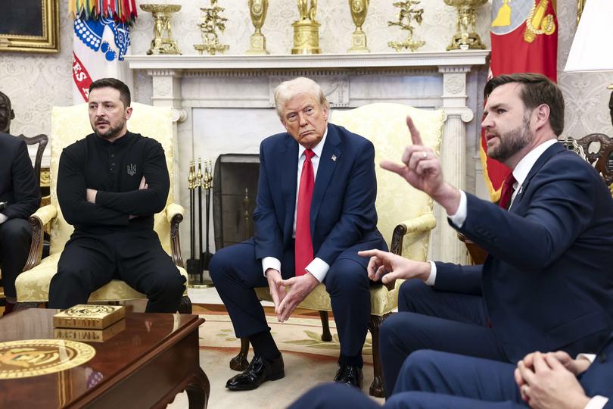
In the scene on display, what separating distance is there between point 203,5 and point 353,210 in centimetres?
279

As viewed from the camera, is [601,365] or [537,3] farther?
[537,3]

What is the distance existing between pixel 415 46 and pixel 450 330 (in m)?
3.05

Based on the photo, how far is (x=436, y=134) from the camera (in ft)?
11.7

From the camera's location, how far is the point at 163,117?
12.8ft

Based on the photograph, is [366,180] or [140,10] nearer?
[366,180]

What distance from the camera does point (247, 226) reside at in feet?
18.1

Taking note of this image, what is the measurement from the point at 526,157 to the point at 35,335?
5.03 feet

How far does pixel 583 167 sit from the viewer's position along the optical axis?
6.15ft

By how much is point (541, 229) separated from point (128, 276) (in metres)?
2.02

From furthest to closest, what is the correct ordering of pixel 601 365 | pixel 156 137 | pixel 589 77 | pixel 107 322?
pixel 589 77 → pixel 156 137 → pixel 107 322 → pixel 601 365

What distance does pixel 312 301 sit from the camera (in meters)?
3.14

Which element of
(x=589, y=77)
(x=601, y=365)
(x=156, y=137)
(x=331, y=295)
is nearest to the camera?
(x=601, y=365)

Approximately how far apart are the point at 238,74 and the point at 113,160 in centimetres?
201

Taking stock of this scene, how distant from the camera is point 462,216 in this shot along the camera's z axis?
1702 millimetres

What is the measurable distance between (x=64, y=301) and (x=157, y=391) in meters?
1.05

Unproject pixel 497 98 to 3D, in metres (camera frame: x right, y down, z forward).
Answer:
(0.54, -0.30, 2.12)

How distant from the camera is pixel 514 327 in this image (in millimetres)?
1974

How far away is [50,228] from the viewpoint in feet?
12.1

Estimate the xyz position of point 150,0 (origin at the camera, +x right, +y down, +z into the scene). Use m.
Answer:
(-1.11, -1.46, 5.38)

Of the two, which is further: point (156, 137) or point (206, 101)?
point (206, 101)

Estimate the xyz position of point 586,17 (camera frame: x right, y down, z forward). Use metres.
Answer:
(0.89, -0.59, 2.38)

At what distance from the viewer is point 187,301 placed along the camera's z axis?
11.1 ft
